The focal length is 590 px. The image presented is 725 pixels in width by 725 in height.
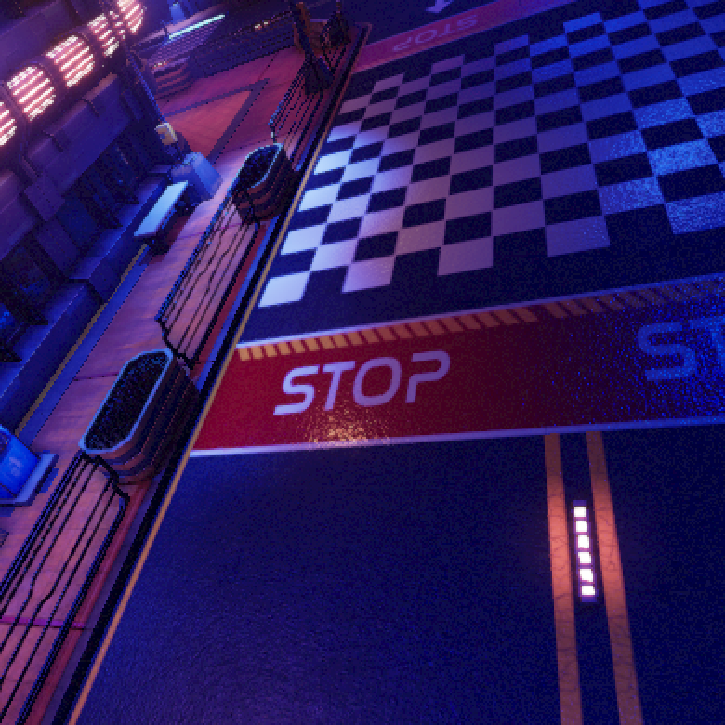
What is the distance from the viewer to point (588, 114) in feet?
44.1

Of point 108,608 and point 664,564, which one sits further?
point 108,608

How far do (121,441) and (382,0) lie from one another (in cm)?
2502

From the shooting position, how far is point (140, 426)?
8.74 meters

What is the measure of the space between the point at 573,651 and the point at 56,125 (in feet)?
46.8

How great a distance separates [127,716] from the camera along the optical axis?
255 inches

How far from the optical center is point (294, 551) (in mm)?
7500

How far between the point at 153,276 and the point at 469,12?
14.9 meters

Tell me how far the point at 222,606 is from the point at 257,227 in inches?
364

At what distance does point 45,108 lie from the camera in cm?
1253

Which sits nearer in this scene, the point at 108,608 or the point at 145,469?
the point at 108,608

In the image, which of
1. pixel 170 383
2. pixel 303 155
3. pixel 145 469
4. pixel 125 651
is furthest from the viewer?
pixel 303 155

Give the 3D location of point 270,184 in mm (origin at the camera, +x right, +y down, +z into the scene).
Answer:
(-2257, -4196, 14254)

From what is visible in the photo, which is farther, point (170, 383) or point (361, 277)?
point (361, 277)

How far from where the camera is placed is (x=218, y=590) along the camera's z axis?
24.3 ft

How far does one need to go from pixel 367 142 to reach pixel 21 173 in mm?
8543

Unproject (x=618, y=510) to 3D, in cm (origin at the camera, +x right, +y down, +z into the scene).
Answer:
(276, 164, 672)

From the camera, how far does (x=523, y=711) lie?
5524 millimetres

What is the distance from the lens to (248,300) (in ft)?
40.3

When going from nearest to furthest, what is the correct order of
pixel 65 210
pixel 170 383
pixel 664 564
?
pixel 664 564, pixel 170 383, pixel 65 210

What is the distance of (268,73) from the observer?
78.0ft

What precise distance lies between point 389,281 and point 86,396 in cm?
629

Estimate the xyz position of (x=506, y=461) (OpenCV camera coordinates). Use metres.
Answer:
(1.77, 1.26, 7.59)
